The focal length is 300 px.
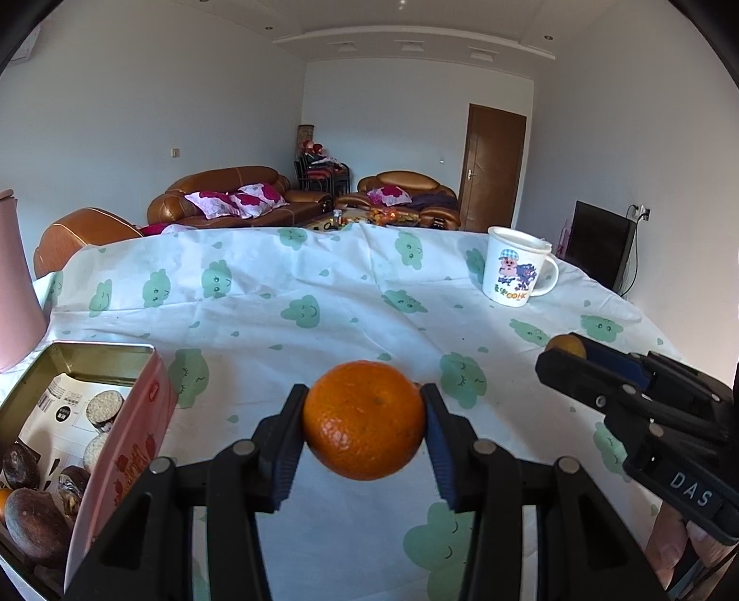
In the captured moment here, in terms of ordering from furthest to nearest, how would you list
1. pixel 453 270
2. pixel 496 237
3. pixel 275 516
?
pixel 453 270 → pixel 496 237 → pixel 275 516

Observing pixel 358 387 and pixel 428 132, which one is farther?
pixel 428 132

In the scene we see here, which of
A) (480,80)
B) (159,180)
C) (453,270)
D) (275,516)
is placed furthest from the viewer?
(480,80)

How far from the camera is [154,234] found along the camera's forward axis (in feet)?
3.778

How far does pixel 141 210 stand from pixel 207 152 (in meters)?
1.026

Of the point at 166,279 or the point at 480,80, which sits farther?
the point at 480,80

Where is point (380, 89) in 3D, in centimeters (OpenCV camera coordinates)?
(17.8, -324.6, 365.8)

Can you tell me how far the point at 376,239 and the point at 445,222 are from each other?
316.6 cm

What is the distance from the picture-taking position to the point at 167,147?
6.600 feet

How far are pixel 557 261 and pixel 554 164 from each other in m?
3.526

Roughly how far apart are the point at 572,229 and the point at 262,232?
218.9 cm

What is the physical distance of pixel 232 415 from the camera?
184 millimetres

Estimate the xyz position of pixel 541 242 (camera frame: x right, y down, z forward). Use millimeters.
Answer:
(260, -91, 385)

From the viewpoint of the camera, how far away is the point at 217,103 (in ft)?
7.846

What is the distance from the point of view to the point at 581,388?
0.097 m

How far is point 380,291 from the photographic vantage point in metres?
0.394

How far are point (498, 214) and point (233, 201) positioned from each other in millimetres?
3690

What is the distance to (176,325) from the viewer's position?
0.903 feet

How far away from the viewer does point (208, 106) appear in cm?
229.9

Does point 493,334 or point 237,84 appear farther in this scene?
point 237,84

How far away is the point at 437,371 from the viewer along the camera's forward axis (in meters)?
0.246

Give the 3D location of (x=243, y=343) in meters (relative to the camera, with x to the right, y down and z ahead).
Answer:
(-0.121, 0.040, 0.260)

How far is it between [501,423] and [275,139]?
175.14 inches
